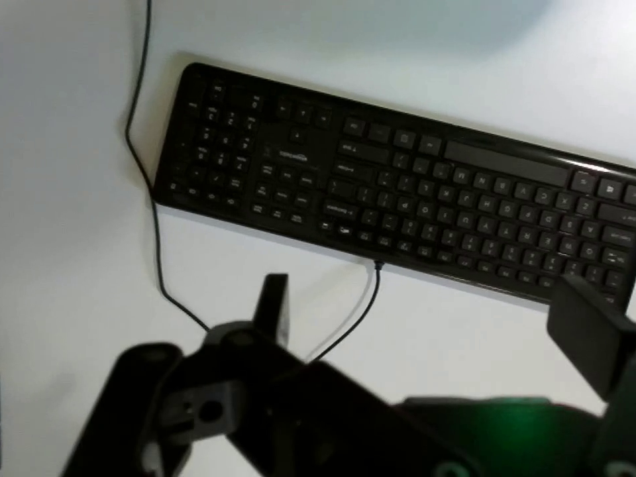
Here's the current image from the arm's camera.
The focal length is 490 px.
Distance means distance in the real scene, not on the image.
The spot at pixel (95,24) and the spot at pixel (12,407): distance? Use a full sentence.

The distance separating the spot at pixel (95,24) and the spot at pixel (12,407) is roughly 0.410 m.

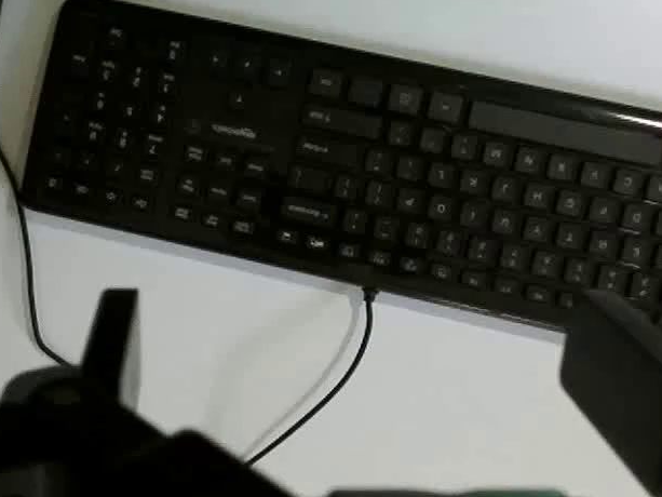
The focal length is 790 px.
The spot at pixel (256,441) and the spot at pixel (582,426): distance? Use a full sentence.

The distance separating the spot at pixel (256,441) and the spot at pixel (582,426) is roughly 0.204 m.

